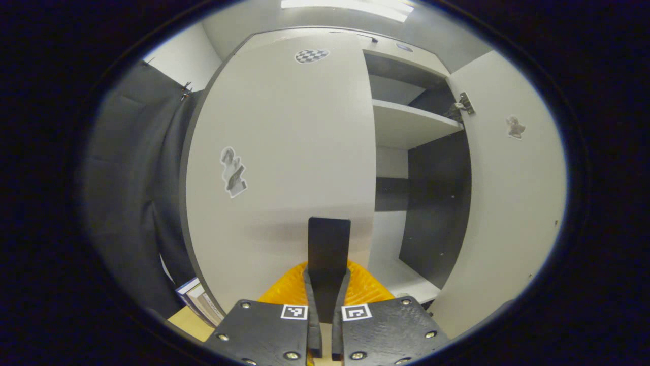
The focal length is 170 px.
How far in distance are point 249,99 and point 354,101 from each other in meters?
0.141

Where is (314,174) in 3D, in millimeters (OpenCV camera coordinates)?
(-10, -13, 177)

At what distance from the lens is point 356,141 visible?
0.180 m

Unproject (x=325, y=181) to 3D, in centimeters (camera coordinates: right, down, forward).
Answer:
(0.2, -0.3, 17.8)

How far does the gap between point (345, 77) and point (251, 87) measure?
0.433 ft

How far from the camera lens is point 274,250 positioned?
17.5 cm

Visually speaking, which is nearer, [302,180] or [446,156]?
[302,180]

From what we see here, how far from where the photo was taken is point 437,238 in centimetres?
31.4

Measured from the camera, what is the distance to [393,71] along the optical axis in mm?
289

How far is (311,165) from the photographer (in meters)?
0.177

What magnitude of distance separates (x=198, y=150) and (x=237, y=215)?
120 millimetres

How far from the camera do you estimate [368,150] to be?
181 mm

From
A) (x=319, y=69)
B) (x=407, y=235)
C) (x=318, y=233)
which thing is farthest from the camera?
(x=407, y=235)

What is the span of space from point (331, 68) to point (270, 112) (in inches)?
4.57

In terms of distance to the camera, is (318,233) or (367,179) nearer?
(318,233)

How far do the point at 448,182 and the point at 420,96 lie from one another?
0.291 m

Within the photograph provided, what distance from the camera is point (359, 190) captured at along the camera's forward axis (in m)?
0.180

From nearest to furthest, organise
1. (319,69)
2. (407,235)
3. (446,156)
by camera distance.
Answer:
(319,69)
(446,156)
(407,235)

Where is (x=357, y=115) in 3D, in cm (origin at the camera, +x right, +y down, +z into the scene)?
(4.2, -9.6, 18.0)

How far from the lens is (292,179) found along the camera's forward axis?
0.577 ft

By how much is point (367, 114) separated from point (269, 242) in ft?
0.703

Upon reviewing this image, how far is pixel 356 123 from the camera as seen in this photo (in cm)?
18.0

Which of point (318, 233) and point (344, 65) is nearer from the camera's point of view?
point (318, 233)
